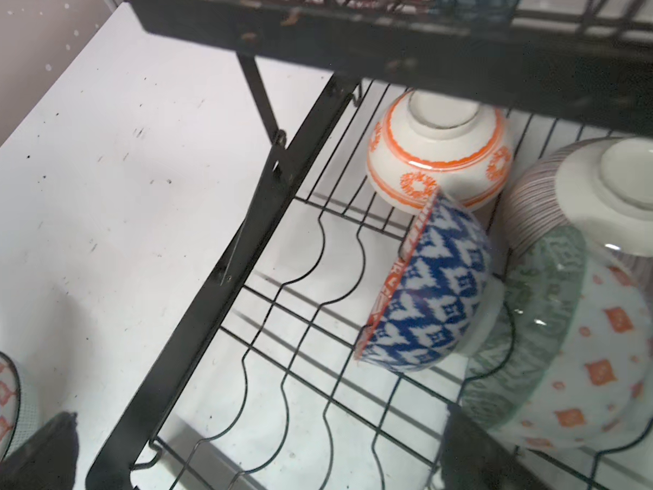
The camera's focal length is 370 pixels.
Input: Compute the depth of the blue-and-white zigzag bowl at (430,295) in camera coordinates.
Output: Roughly 199 millimeters
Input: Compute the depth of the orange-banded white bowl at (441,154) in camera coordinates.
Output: Roughly 278 millimeters
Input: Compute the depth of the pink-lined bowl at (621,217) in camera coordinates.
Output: Roughly 242 millimeters
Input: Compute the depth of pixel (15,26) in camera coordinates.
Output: Roughly 480 millimeters
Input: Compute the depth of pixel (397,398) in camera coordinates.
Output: Roughly 283 millimeters
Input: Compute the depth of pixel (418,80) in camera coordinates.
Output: Roughly 93 millimeters
